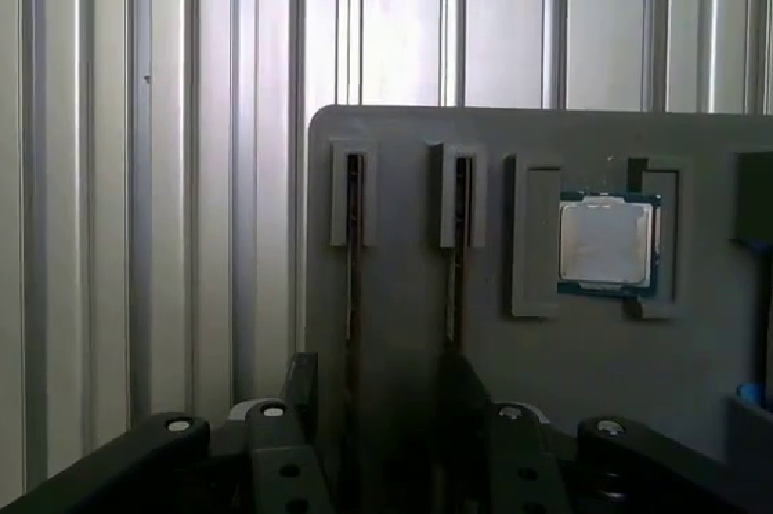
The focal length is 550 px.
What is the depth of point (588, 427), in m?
0.11
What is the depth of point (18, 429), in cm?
20.9
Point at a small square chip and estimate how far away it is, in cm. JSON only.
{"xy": [609, 232], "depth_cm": 19.3}
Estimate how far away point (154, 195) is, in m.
0.21
